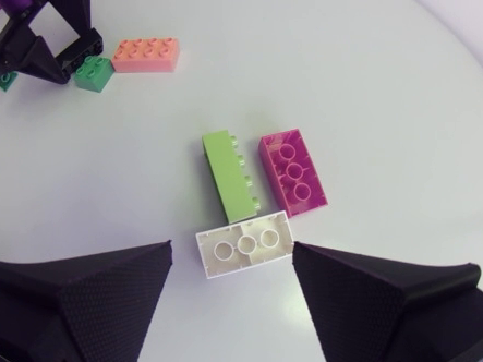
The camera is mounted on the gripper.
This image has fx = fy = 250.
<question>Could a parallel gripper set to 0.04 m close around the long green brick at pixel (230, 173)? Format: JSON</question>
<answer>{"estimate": true}</answer>
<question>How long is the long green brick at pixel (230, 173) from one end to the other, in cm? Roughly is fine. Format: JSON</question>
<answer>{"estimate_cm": 6}</answer>
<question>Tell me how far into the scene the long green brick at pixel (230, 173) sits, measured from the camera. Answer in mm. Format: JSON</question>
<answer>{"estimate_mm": 164}</answer>
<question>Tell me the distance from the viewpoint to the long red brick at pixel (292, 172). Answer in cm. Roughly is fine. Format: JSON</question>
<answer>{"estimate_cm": 18}</answer>
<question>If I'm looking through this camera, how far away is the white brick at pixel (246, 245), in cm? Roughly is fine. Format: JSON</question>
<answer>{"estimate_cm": 16}</answer>
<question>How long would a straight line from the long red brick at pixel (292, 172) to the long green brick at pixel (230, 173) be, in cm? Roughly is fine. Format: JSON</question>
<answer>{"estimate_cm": 5}</answer>
